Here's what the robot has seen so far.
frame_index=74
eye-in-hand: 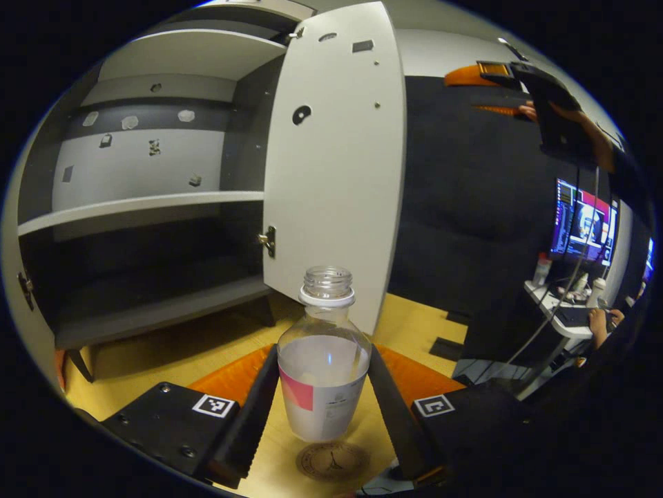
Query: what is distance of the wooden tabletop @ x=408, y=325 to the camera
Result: 47.6 cm, roughly.
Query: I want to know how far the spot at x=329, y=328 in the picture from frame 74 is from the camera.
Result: It's 11.4 cm away.
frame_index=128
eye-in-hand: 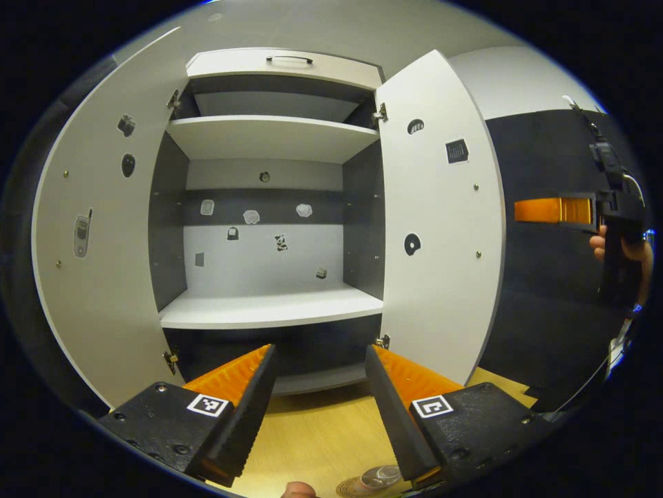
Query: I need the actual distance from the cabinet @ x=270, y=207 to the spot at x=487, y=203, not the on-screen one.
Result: Roughly 52.8 cm.
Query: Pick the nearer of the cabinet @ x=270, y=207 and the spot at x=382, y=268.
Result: The spot at x=382, y=268, by the look of it.
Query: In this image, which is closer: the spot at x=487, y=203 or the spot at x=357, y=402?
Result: The spot at x=487, y=203 is closer.
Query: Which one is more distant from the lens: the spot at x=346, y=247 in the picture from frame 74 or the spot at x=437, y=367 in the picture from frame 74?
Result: The spot at x=437, y=367 in the picture from frame 74.
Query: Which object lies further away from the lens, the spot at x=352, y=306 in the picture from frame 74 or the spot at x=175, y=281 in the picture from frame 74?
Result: The spot at x=175, y=281 in the picture from frame 74 is further.
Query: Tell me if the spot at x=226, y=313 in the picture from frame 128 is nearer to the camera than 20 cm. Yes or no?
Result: no
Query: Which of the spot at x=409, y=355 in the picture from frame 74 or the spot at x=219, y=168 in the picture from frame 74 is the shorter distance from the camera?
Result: That's the spot at x=409, y=355 in the picture from frame 74.
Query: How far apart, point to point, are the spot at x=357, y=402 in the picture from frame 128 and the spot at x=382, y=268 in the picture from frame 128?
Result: 39.1 cm or so.
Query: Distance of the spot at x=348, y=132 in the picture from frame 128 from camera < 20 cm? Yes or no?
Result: no
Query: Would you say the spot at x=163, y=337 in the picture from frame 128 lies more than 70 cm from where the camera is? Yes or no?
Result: no
